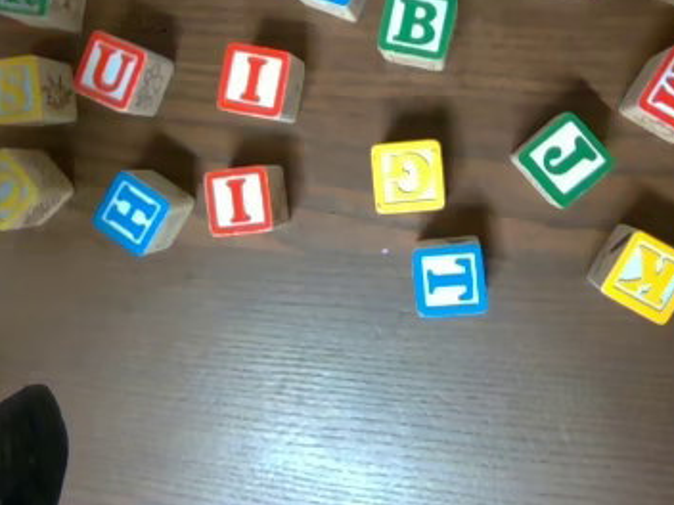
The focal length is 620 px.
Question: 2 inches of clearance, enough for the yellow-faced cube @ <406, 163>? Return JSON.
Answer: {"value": true}

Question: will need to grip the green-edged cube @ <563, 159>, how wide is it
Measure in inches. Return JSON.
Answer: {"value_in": 1.2}

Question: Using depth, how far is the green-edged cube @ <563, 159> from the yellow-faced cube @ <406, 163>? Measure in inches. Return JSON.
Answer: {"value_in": 2.6}

